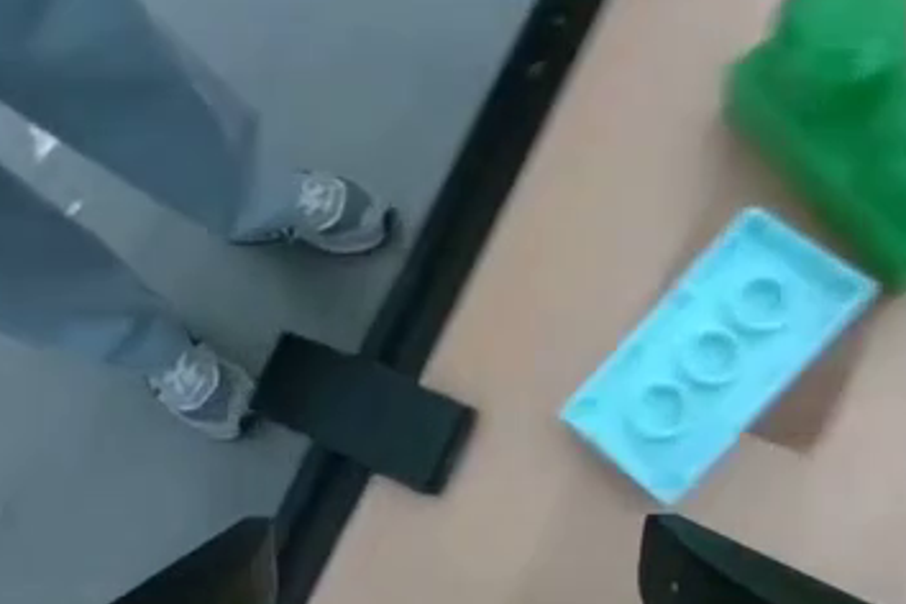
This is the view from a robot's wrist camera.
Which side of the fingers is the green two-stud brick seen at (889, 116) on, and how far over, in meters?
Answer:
Best guess: 0.09 m to the right.
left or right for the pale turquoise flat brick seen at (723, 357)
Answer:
From what I can see, right.
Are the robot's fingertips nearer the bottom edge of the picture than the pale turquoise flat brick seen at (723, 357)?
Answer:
Yes.
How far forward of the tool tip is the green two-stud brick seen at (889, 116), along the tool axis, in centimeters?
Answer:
7 cm.
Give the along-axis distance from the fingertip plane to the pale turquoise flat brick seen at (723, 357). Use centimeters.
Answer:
Still 8 cm.
